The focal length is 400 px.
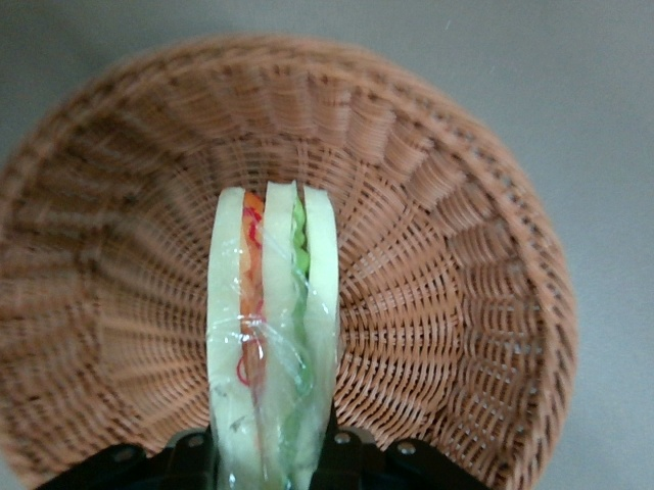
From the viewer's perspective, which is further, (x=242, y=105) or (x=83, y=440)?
(x=83, y=440)

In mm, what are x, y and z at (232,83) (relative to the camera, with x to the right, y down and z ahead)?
(-43, -74, 174)

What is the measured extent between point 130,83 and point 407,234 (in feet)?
0.48

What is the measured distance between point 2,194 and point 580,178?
0.938 feet

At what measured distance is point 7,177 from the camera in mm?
171

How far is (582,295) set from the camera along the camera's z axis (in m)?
0.23

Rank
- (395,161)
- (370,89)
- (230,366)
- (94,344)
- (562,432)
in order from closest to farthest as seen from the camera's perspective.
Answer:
(230,366), (370,89), (395,161), (94,344), (562,432)

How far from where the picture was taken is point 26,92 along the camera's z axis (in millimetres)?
223

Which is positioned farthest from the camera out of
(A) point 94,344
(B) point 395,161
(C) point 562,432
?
(C) point 562,432

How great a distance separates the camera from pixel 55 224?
19.3cm

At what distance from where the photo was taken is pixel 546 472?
0.815 ft

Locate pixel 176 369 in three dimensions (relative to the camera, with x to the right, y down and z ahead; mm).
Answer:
(-90, 70, 231)

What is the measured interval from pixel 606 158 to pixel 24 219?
0.30 meters

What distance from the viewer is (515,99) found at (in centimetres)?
21.3

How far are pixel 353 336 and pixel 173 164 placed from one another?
0.14 metres

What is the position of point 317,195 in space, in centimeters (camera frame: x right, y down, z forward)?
(-0.5, -2.1, 15.4)

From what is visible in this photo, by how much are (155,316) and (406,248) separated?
0.481 feet

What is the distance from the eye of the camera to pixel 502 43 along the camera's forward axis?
0.683 ft

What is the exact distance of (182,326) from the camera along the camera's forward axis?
0.23 m

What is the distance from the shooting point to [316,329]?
13.5 centimetres

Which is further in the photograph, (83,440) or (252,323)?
(83,440)

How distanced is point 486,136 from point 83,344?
0.769 feet

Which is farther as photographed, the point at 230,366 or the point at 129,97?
the point at 129,97
